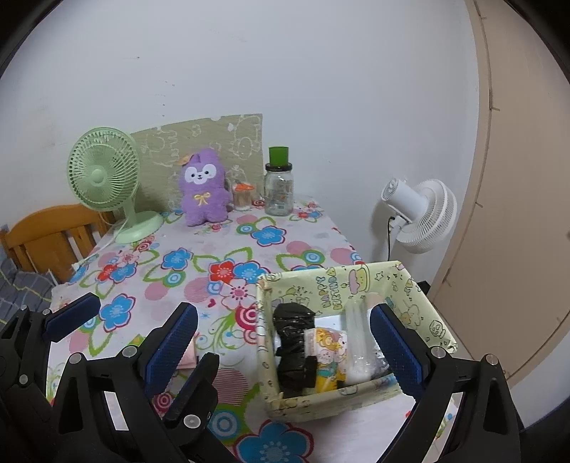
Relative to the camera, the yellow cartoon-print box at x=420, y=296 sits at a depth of 219 millimetres.
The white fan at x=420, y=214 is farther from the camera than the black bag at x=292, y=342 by 409 millimetres.
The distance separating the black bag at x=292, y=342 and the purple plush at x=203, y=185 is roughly 467 millimetres.
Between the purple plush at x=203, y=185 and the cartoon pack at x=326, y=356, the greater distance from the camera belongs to the purple plush.
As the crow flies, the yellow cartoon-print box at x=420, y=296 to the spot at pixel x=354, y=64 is 720 millimetres.
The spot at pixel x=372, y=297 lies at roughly 267 millimetres from the camera.
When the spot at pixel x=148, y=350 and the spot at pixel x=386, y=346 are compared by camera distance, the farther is the spot at pixel x=386, y=346.
